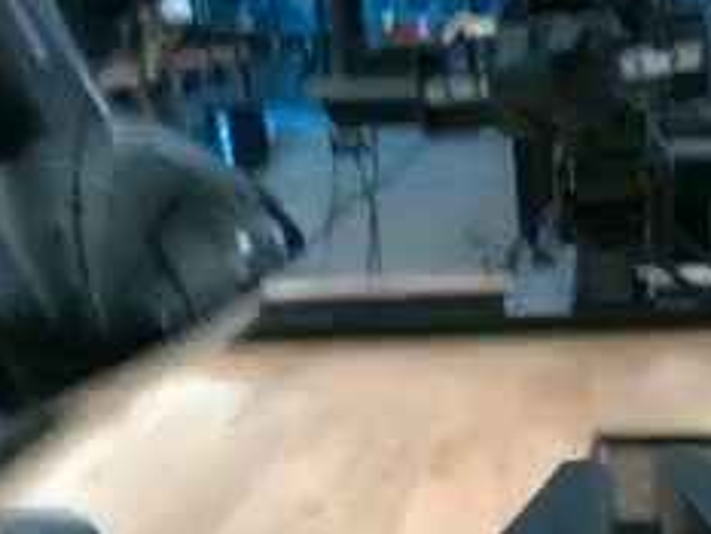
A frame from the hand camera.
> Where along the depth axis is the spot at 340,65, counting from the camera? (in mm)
That's 1503 millimetres.
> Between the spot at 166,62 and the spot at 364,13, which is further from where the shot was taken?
The spot at 166,62 is deeper.
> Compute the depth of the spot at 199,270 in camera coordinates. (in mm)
Maybe 363 millimetres.
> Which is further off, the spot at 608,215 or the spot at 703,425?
The spot at 608,215.
